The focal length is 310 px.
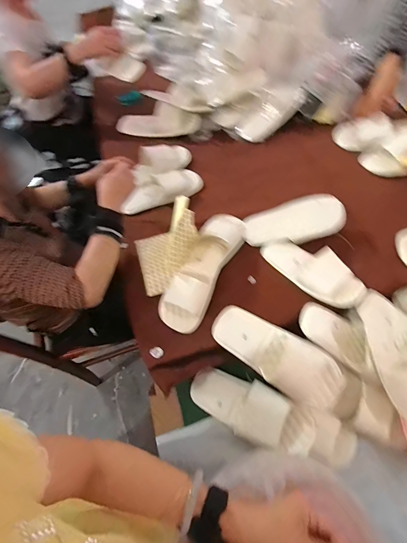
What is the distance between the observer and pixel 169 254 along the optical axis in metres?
0.790

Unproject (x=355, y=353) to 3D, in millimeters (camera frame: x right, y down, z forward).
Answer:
(321, 173, 656)

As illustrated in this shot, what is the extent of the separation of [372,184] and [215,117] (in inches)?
21.01

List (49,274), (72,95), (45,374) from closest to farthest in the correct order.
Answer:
1. (49,274)
2. (72,95)
3. (45,374)

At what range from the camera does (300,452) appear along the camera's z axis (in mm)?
581

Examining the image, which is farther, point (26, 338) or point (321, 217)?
point (26, 338)

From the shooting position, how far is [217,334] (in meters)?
0.671

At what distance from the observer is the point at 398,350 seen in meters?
0.606

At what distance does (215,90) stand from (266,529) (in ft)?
3.790

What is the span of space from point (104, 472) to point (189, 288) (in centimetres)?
40.6

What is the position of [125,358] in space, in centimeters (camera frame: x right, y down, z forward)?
(-35.6, 40.1, 143.2)

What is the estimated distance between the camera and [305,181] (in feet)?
3.232

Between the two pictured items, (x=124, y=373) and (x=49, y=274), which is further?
(x=124, y=373)

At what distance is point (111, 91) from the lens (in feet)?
4.033

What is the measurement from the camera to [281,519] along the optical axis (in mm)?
354

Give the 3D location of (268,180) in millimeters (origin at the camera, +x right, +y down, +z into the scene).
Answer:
(208, -288, 988)

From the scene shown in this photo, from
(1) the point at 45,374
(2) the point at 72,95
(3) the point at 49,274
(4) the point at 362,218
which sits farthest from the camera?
(1) the point at 45,374

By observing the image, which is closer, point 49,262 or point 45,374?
point 49,262

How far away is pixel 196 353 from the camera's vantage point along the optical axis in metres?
0.675

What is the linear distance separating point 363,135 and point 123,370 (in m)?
1.328

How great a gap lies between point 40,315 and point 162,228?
1.437ft

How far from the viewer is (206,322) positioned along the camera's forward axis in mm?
697

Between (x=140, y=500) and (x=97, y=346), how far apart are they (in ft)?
2.499
